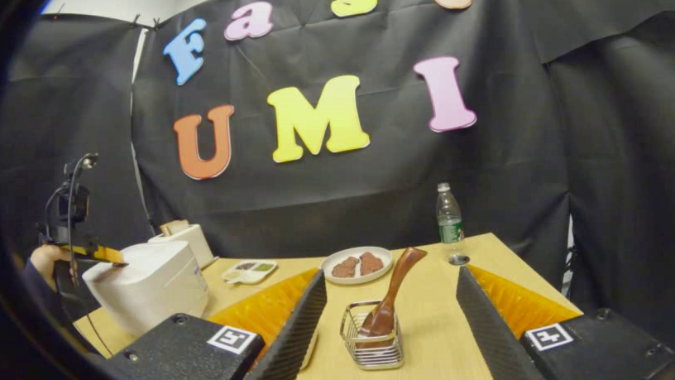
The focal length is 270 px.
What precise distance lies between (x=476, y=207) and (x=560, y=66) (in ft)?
2.239

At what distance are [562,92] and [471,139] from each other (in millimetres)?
424

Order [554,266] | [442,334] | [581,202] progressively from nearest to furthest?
[442,334]
[581,202]
[554,266]

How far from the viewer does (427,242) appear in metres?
0.874

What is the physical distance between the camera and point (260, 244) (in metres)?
0.969

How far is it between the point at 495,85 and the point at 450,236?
0.640m

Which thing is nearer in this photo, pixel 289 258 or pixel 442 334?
pixel 442 334

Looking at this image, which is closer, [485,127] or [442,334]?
[442,334]

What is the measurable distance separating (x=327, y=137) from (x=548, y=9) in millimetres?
1033

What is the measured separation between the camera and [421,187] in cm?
85.2

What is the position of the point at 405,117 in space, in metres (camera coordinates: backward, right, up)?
(-0.839, 0.225, 0.278)

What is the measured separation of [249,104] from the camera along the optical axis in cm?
93.6

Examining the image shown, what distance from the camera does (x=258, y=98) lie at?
0.935 meters

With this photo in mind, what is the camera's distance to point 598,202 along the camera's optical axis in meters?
0.560

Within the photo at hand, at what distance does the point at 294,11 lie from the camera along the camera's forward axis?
2.881ft

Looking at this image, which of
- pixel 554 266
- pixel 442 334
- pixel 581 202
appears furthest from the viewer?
pixel 554 266

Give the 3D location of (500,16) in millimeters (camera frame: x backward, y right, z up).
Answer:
(-688, 620, 791)

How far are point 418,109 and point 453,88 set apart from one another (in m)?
0.154

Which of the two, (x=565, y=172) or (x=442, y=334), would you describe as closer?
(x=442, y=334)

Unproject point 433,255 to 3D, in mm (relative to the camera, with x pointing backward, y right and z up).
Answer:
(-669, 255, -208)

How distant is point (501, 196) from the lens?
31.29 inches

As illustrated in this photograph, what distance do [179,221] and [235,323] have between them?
946 millimetres

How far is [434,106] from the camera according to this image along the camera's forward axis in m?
0.801
